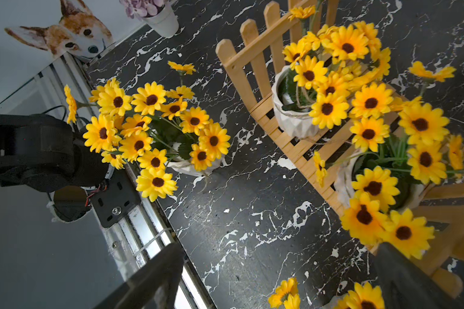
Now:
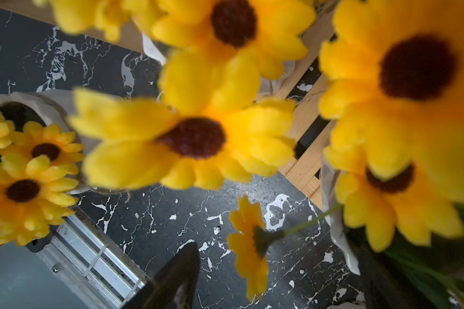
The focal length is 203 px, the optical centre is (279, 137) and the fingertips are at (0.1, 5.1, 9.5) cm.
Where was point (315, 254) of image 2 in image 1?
[326, 249]
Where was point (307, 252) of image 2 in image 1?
[320, 247]
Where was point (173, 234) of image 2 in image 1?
[223, 224]
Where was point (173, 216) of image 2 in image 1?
[226, 210]
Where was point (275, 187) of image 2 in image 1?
[303, 195]
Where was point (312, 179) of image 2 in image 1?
[328, 188]
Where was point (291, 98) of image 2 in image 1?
[319, 142]
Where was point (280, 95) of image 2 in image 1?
[314, 139]
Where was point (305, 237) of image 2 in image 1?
[319, 235]
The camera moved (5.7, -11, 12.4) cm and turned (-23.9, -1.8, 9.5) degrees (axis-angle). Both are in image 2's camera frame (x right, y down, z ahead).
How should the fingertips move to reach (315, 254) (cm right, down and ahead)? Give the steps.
In image 1: (326, 249)
Lens distortion: small
With the camera's turn undone = (326, 249) rotated by (23.9, 1.8, -9.5) degrees = (336, 147)
Parallax in y = 147 - 254 = -107 px
Pixels from centre = 147 - 137 = 10 px
Depth = (focal length * move down - pixels from centre * move ahead) / parallax = (203 * (-11) - 10 * 12.4) / (-107) = (-2233 - 124) / (-107) = -2357 / (-107) = 22.0 cm
Right of the camera: about 4.0 cm
Down from the camera: about 11.8 cm
From the fingertips = (right, down, depth) - fingertips = (4.0, 11.8, 22.0) - (0.1, 5.1, 9.5) = (3.9, 6.7, 12.5) cm
Between the fingers? no
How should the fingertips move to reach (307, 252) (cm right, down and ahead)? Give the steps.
In image 1: (320, 247)
Lens distortion: small
With the camera's turn undone = (320, 247) rotated by (23.9, 1.8, -9.5) degrees = (331, 146)
Parallax in y = 146 - 252 = -106 px
Pixels from centre = 146 - 137 = 9 px
Depth = (focal length * move down - pixels from centre * move ahead) / parallax = (203 * (-11) - 9 * 12.4) / (-106) = (-2233 - 111.6) / (-106) = -2344.6 / (-106) = 22.1 cm
Right of the camera: about 3.1 cm
Down from the camera: about 11.7 cm
From the fingertips = (right, down, depth) - fingertips = (3.1, 11.7, 22.1) - (0.1, 5.1, 9.5) = (3.0, 6.6, 12.6) cm
Between the fingers? no
